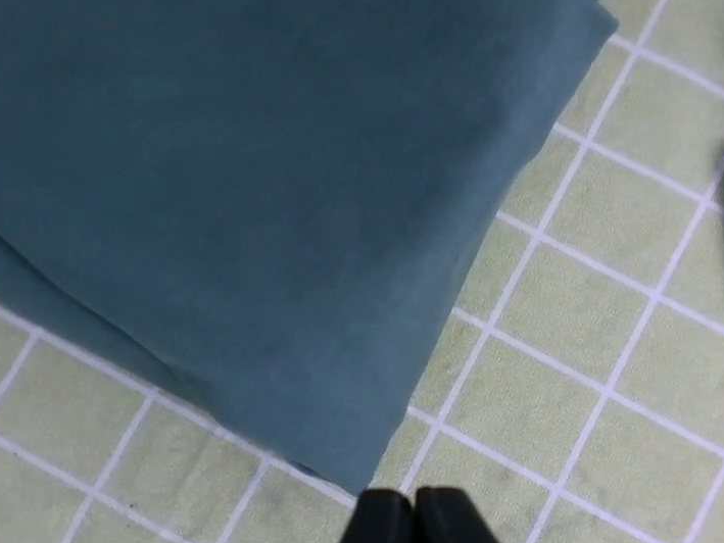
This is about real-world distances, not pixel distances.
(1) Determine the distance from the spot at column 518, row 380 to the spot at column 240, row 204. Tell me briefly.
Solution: They're about 11.7 centimetres apart.
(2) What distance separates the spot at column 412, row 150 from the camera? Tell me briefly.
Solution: Roughly 30.4 centimetres from the viewpoint.
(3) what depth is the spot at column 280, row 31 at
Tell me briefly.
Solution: Looks like 31.4 centimetres.
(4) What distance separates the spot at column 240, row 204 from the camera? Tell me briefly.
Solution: The depth is 30.3 centimetres.
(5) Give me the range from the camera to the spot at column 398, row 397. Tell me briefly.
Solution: Looks like 31.4 centimetres.
